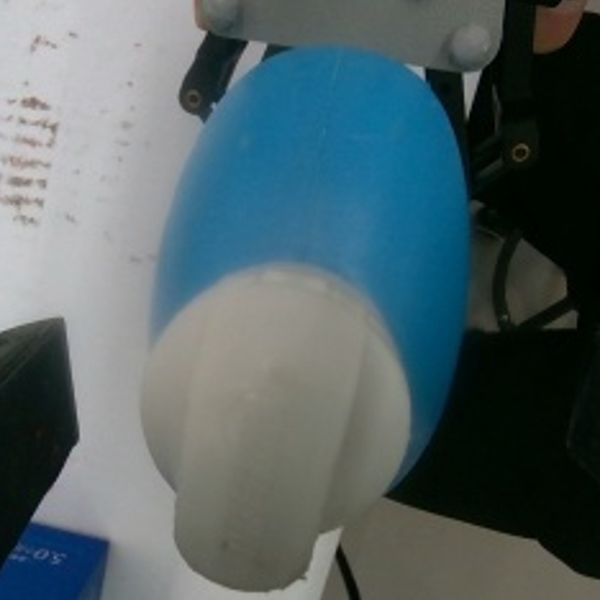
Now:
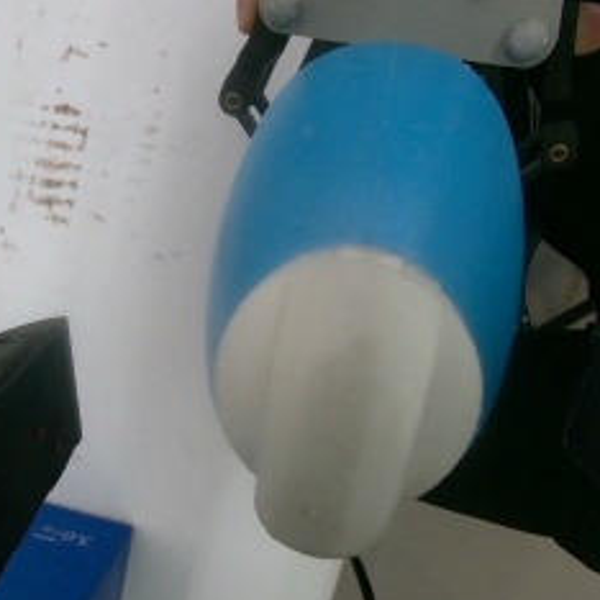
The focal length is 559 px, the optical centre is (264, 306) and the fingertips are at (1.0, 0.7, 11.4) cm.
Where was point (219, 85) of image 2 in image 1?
[179, 84]
